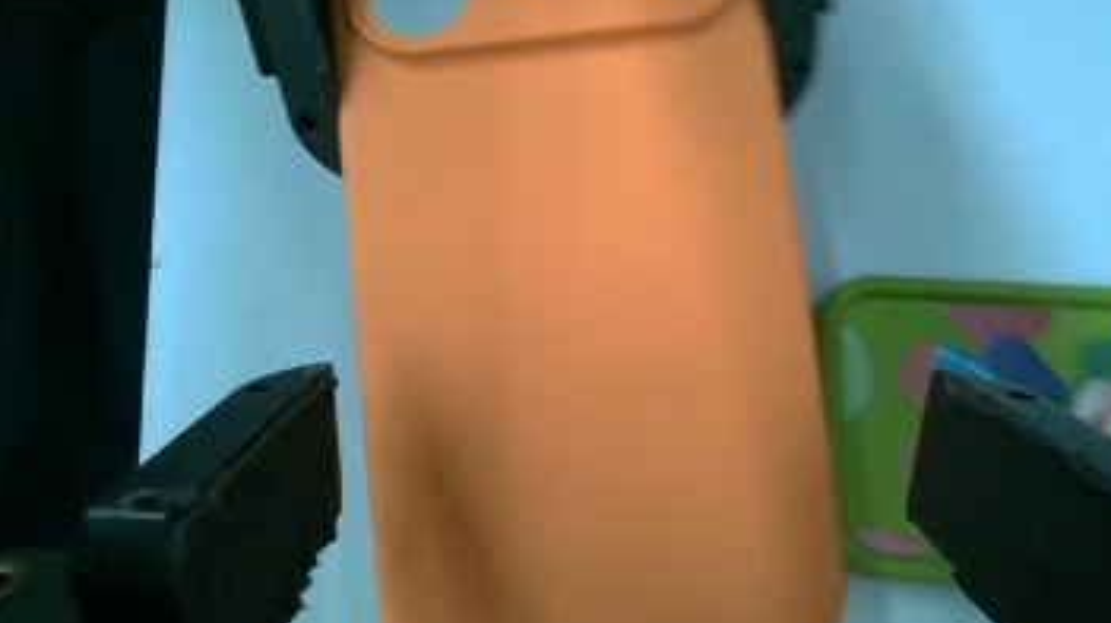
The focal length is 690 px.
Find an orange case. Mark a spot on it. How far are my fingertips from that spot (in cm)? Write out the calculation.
Where the fingertips would meet: pixel (611, 397), depth ≈ 11.2 cm
Orange case: pixel (606, 510), depth ≈ 10.8 cm
Ahead = object depth - fingertip depth = 10.8 - 11.2 = -0.4 cm
Right of the fingertips ≈ -0.1 cm
Down from the fingertips ≈ 1.8 cm
Straight-line distance = √(ahead² + right² + down²) = √((-0.4)² + (-0.1)² + 1.8²) = 1.8 cm
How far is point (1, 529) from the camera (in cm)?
24.0
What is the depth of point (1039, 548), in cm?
6.2
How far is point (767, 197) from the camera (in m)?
0.12
